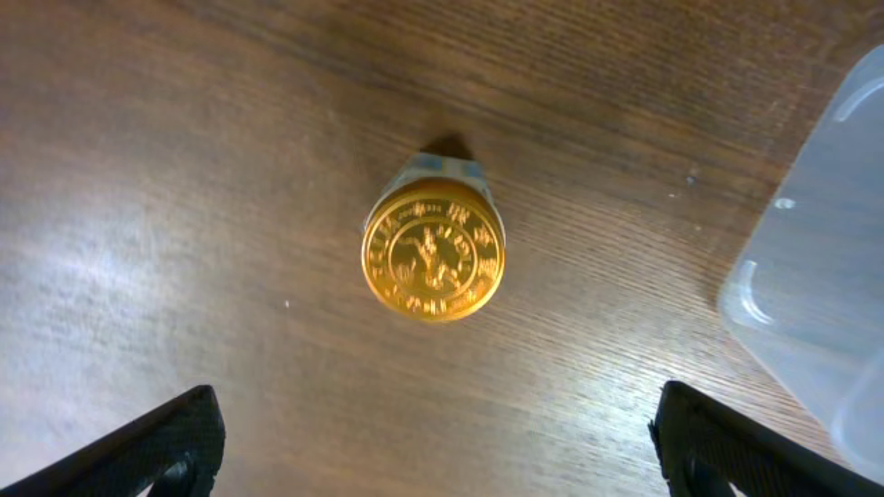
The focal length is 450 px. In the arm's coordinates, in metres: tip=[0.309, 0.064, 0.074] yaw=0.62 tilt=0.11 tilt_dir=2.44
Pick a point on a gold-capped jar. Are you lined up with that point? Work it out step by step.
Gold-capped jar: pixel (434, 254)
Going straight down, the gripper lands at: (443, 326)
Error right in the picture ≈ -0.003 m
Error up in the picture ≈ 0.022 m
Picture right, in the arm's axes = (cos(yaw), sin(yaw)) = (cos(0.62), sin(0.62)) = (0.814, 0.581)
Picture up, in the arm's axes = (-sin(yaw), cos(yaw)) = (-0.581, 0.814)
Move = error right × picture right + error up × picture up = -0.003 × (0.814, 0.581) + 0.022 × (-0.581, 0.814) = (-0.015, 0.016) m
Target = tip + move = (0.309, 0.064) + (-0.015, 0.016) = (0.294, 0.080) m
Length of the move = √((-0.015)² + 0.016²) = 0.022 m
Lined up (within 0.02 m)? 0.022 ≥ 0.02, so no
